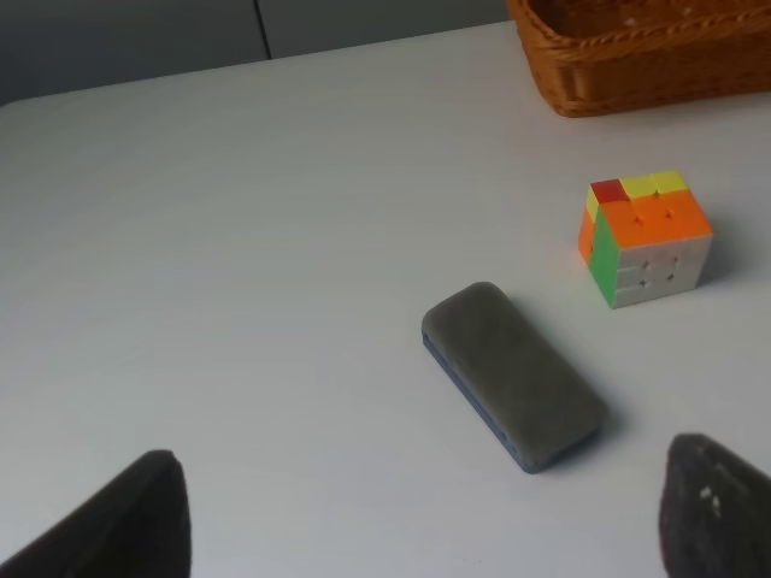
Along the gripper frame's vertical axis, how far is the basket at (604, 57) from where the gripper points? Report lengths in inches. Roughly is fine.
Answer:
up 1 inch
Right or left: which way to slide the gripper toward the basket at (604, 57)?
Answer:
right
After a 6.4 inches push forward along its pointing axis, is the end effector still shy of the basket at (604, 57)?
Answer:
yes
